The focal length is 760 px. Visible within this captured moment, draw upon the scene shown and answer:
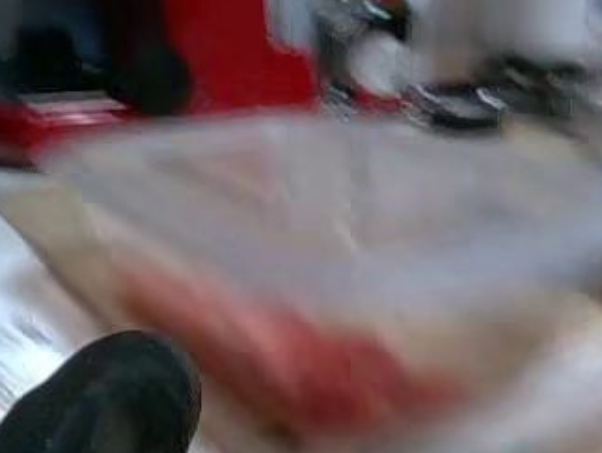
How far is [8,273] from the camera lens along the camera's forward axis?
15.08 inches

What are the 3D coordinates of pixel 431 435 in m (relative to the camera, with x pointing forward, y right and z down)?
(0.237, 0.042, 0.067)

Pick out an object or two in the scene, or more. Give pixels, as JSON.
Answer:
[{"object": "clear container", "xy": [353, 256]}]

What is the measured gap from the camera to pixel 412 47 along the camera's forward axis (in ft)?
2.49

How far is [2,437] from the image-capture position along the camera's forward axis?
2.85 inches

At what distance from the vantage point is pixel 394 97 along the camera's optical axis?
0.75m

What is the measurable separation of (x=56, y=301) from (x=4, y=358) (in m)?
0.05

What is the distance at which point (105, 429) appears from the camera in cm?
7.5

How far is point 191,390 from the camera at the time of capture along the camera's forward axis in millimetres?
99

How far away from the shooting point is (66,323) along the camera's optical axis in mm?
328

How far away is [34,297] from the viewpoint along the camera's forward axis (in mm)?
354

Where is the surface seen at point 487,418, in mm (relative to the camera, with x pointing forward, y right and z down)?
(244, 63, 64)
